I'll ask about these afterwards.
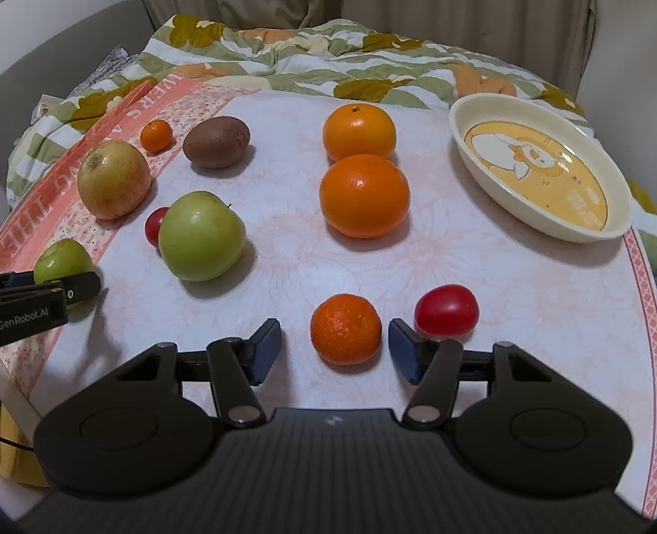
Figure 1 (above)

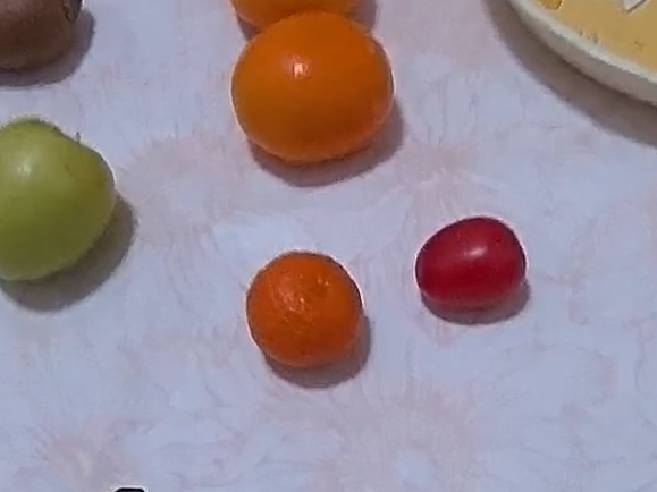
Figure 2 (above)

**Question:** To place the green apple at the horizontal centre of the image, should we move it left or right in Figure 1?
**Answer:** right

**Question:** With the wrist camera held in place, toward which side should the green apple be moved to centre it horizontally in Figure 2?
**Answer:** right

